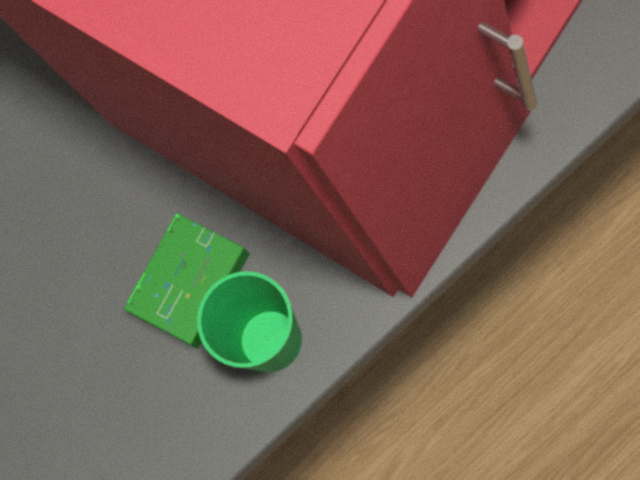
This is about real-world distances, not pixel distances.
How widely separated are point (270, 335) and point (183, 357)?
7.9cm

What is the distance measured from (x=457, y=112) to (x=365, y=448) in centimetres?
92.4

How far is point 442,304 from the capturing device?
7.525 feet

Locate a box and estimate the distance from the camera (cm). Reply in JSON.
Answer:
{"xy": [183, 277], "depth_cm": 163.3}

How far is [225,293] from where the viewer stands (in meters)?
1.56

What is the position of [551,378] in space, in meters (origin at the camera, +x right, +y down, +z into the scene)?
(0.274, 0.164, 2.251)

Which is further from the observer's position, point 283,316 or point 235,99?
point 283,316

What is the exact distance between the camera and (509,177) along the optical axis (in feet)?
5.35

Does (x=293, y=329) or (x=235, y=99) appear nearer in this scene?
(x=235, y=99)

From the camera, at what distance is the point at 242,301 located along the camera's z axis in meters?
1.60

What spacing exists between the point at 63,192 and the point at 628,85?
506mm

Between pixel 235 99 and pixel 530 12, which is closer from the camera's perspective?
pixel 235 99

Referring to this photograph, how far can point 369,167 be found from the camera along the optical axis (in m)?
1.29

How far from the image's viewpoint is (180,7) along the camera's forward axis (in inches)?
47.13

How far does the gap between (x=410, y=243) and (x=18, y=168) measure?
0.40 metres

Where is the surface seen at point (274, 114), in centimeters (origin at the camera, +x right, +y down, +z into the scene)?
(-2.8, -7.7, 117.1)

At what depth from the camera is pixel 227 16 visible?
46.86 inches

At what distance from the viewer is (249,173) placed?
1.40m
